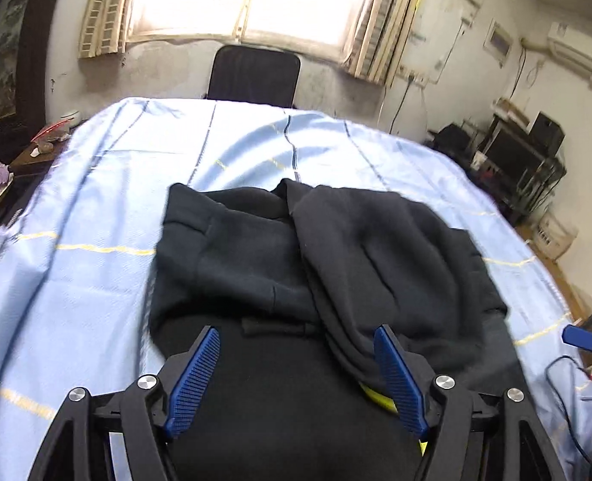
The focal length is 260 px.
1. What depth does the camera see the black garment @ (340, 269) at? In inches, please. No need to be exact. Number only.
7
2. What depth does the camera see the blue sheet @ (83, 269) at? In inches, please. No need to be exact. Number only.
7
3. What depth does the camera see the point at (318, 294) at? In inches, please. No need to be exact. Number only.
7
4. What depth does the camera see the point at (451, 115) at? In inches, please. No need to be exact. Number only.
56
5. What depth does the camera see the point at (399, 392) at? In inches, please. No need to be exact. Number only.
3
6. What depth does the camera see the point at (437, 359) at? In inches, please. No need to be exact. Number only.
6
